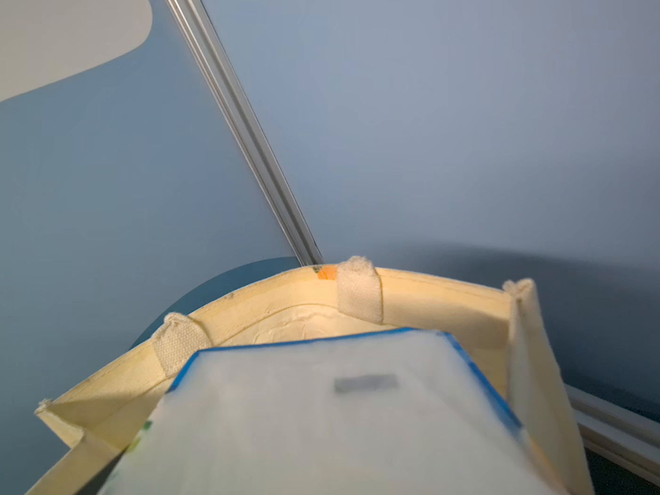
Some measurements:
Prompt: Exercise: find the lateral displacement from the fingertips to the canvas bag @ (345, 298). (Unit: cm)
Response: Right by 2.2 centimetres

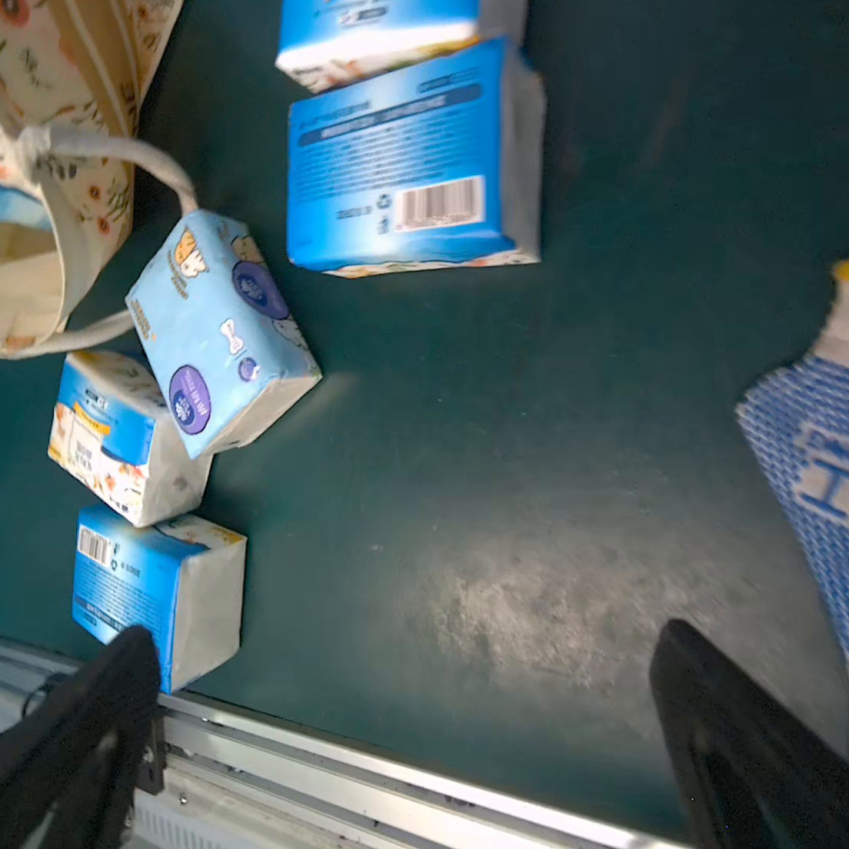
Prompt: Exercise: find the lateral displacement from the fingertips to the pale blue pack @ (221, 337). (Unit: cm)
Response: Left by 11.9 centimetres

